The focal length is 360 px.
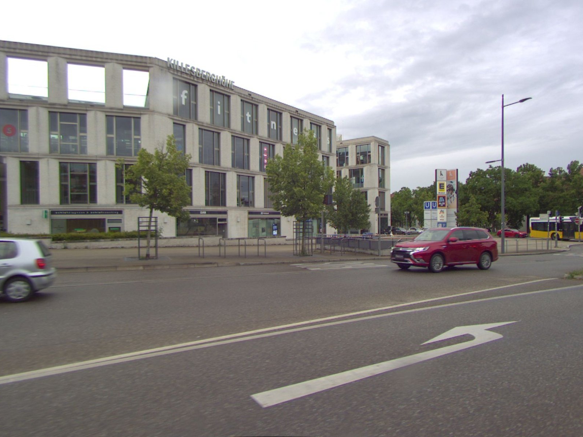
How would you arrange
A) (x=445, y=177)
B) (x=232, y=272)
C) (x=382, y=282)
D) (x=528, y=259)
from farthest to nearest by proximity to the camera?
(x=445, y=177)
(x=528, y=259)
(x=232, y=272)
(x=382, y=282)

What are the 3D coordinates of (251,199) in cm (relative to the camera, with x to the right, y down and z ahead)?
(-459, -214, 4058)

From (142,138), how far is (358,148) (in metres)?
42.5

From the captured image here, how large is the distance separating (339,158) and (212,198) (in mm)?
45643

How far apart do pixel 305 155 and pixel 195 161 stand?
1872cm

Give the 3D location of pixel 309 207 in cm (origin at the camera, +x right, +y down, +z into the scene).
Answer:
(86, -53, 1797)

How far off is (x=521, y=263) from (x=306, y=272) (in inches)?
389

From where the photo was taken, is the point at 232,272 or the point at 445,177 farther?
the point at 445,177

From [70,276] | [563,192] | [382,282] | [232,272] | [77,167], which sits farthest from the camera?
[563,192]

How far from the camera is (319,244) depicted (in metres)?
25.6

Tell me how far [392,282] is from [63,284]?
27.6ft

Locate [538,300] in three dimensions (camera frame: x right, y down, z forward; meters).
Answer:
(4.92, 1.58, 7.42)

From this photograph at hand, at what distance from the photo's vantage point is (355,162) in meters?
64.4

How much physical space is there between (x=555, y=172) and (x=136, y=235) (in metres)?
87.3

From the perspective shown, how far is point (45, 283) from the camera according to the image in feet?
25.6

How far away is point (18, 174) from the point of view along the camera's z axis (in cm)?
2734

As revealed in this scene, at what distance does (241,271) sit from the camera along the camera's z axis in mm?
12828

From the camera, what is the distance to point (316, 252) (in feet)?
66.1

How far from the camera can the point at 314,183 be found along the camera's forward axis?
1931 cm

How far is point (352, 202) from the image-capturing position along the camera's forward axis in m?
35.3

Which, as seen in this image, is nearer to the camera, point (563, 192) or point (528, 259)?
point (528, 259)

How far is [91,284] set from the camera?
991 centimetres

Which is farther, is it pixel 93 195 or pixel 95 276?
pixel 93 195
